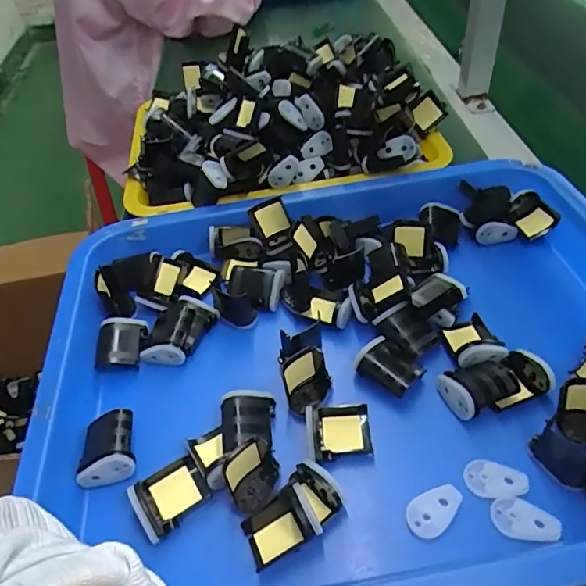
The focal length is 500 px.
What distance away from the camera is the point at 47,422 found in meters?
0.318

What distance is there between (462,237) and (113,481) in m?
0.341

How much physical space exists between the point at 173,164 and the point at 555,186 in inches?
13.74

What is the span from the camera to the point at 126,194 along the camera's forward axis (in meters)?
0.498

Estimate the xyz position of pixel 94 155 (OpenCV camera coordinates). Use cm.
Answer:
(-46.2, -32.1, 116.4)

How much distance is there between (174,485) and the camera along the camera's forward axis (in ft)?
1.026

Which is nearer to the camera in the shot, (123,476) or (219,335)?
(123,476)

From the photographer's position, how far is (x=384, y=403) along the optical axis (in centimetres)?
34.7

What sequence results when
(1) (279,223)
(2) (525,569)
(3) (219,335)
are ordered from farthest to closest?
(1) (279,223) → (3) (219,335) → (2) (525,569)

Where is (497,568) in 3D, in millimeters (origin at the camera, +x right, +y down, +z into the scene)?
(97, 130, 236)

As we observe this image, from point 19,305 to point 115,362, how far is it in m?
0.809

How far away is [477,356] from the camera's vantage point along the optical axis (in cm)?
34.1

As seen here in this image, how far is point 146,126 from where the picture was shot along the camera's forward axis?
0.583 meters

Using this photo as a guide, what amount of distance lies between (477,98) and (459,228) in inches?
10.49

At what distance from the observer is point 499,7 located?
1.826 feet

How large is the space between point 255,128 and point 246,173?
54mm

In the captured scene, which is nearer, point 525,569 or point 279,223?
point 525,569

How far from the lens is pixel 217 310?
396 millimetres

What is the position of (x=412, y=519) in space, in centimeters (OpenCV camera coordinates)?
(6.8, 12.8, 28.2)

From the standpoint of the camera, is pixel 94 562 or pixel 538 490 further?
pixel 538 490

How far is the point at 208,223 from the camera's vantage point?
44.3cm

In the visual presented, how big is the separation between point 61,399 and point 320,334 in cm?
18.3

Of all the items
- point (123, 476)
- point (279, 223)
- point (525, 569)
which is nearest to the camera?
point (525, 569)
